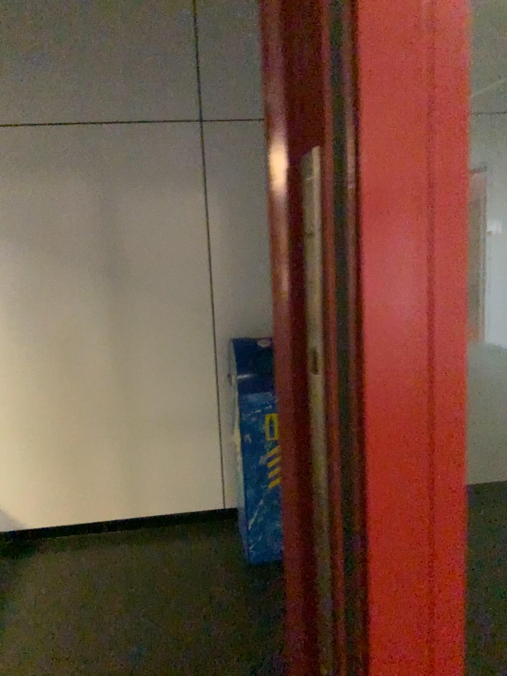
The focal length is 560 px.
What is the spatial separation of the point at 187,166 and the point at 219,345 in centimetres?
94

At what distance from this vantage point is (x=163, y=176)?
286cm

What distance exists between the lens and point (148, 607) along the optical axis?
2.39 metres

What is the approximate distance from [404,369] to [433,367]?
0.6 inches

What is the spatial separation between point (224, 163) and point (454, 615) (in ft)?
9.15

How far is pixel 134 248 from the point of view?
2.89 meters

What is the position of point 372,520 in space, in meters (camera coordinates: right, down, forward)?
(0.07, 0.10, 0.31)

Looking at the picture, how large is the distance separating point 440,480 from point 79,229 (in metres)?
2.79

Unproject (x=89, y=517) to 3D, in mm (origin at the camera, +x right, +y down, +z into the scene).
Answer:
(-888, 1021, 3080)

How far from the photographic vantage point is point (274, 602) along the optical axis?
7.79ft

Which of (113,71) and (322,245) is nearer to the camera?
(322,245)

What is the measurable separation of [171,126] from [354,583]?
2.80 m

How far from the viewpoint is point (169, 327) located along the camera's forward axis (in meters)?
2.97

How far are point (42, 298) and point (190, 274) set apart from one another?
76cm

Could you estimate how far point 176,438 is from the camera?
3.06 meters

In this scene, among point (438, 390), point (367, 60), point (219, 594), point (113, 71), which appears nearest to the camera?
point (367, 60)

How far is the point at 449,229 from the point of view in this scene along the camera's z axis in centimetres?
27

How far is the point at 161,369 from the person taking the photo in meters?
3.00

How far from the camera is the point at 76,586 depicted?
8.45 feet

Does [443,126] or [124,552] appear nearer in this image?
[443,126]

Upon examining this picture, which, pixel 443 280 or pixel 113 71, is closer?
pixel 443 280

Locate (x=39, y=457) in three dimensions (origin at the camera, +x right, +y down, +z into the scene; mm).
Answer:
(-1129, 670, 2994)

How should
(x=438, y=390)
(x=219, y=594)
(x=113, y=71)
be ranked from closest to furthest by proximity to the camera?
(x=438, y=390), (x=219, y=594), (x=113, y=71)
